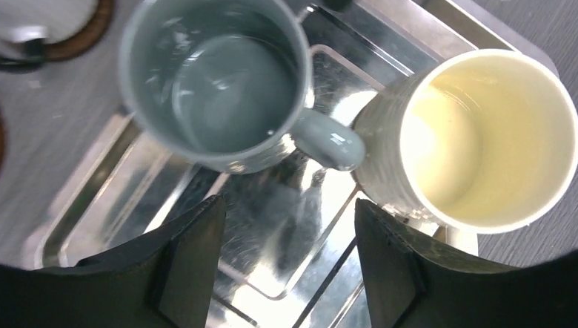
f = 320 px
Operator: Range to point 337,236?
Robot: Approx. 23.5 cm.
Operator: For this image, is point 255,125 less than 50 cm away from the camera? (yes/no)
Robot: Yes.
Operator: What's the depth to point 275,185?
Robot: Approx. 23.5 cm.
